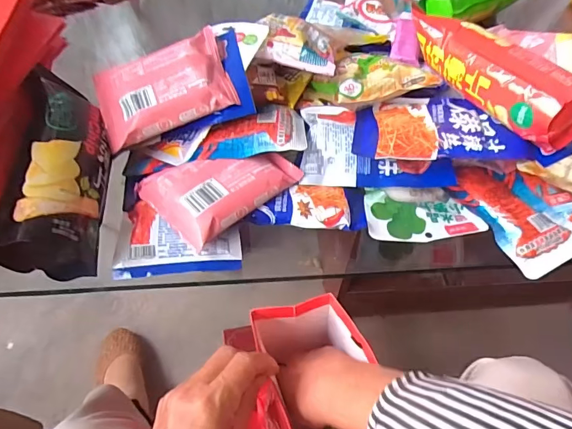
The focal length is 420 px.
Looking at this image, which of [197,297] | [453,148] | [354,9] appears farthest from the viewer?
[197,297]

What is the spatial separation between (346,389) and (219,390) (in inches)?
3.68

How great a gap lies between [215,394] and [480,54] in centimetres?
40.3

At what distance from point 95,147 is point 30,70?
10.8 centimetres

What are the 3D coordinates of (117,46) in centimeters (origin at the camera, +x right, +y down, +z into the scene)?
(-39.5, -39.6, 101.7)

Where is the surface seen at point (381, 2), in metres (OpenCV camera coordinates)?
(0.144, -0.317, 0.630)

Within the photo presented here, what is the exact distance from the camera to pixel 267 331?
43.0 centimetres

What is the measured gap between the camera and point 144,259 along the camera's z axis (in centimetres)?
39.5

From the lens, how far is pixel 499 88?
410 mm

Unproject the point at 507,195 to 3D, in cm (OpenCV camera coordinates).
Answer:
(24.1, -2.1, 44.8)

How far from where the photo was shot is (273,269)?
92.6 centimetres

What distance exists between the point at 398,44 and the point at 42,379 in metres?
0.795

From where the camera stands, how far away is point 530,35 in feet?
1.835

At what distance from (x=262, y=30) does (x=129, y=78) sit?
0.502 feet

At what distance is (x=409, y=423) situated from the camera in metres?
0.264

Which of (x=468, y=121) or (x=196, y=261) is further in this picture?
(x=468, y=121)

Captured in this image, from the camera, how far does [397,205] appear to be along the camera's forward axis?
43.9 centimetres

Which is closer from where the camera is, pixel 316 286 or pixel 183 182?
pixel 183 182

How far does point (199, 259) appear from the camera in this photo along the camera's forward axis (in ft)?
1.291

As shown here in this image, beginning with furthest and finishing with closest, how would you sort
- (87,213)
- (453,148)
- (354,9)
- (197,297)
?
1. (197,297)
2. (354,9)
3. (453,148)
4. (87,213)

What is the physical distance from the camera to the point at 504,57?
0.407 meters

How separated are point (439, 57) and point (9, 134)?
0.441m

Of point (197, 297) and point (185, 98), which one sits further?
point (197, 297)
